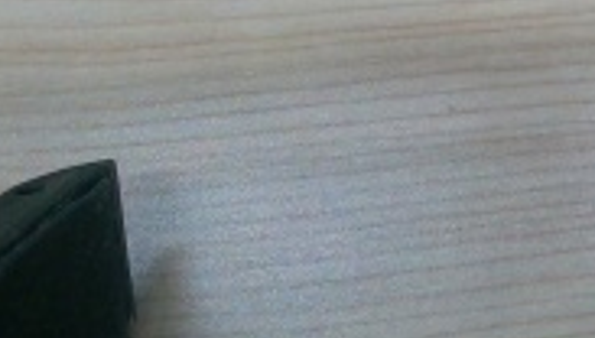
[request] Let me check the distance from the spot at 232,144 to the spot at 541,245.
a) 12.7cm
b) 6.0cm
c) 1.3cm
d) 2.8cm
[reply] b
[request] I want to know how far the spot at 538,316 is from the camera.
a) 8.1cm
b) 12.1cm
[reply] b
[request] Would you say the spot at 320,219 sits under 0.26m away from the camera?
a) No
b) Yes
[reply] b
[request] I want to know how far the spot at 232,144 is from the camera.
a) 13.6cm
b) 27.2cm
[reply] a
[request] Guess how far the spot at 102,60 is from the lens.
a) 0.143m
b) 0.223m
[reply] a
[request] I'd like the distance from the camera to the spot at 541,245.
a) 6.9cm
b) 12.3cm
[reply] b
